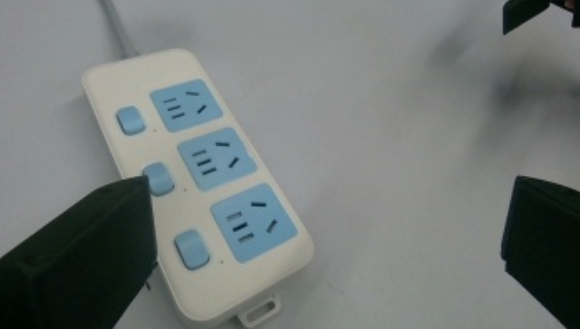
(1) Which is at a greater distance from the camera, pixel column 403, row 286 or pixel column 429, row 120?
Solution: Pixel column 429, row 120.
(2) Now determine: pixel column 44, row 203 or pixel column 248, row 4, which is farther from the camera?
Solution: Pixel column 248, row 4.
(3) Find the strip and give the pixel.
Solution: column 208, row 190
